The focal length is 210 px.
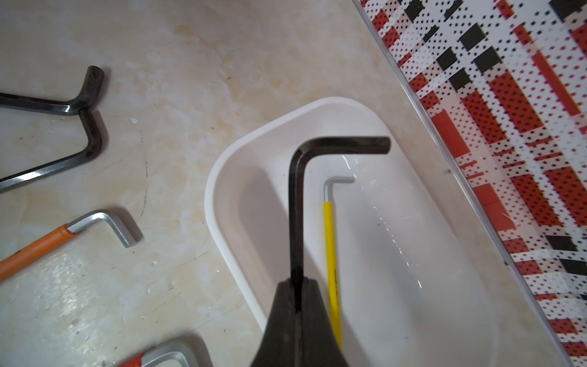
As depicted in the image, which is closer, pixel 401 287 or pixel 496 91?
pixel 401 287

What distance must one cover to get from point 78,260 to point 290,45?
30.1 cm

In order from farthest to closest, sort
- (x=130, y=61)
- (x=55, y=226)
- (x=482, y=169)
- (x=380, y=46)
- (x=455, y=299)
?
1. (x=380, y=46)
2. (x=482, y=169)
3. (x=455, y=299)
4. (x=130, y=61)
5. (x=55, y=226)

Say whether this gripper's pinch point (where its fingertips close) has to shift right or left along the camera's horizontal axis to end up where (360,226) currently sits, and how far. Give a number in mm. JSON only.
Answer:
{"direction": "right", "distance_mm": 74}

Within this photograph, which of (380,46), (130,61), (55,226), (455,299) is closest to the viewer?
(55,226)

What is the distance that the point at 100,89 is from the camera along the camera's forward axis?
0.199 m

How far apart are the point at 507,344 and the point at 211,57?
1.560 feet

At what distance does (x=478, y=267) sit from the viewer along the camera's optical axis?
0.869 ft

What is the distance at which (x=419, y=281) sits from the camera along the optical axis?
233 mm

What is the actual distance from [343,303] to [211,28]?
32.3 cm

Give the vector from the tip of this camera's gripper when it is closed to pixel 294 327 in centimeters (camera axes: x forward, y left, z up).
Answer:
(-2.5, 0.0, 0.4)

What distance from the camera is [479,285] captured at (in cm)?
25.8

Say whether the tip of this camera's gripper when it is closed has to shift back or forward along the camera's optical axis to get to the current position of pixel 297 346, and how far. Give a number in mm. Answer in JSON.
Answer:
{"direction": "back", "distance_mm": 27}

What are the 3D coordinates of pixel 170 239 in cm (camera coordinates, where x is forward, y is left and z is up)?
(18.8, 11.3, -4.9)

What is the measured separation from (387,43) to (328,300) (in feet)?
1.188

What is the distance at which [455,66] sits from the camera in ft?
0.890

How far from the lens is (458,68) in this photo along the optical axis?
27.0 cm

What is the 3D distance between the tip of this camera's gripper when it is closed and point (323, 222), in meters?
0.130

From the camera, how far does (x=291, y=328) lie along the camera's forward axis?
0.216ft

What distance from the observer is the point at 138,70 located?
8.44 inches

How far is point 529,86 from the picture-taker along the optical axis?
0.725 feet

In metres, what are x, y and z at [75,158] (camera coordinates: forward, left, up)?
(0.179, 0.191, 0.019)

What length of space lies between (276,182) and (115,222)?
14.4cm

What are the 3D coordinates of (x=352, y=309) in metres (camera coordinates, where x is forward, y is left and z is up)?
(0.209, -0.060, -0.122)

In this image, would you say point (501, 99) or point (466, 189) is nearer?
point (501, 99)

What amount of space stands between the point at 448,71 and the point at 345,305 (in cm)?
31.1
